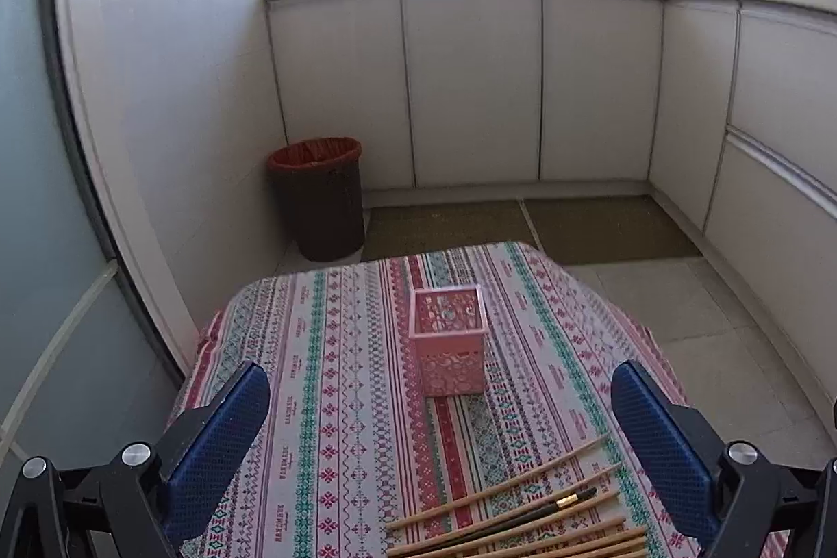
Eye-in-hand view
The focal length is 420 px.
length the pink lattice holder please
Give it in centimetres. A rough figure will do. 12
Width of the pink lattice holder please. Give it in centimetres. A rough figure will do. 7
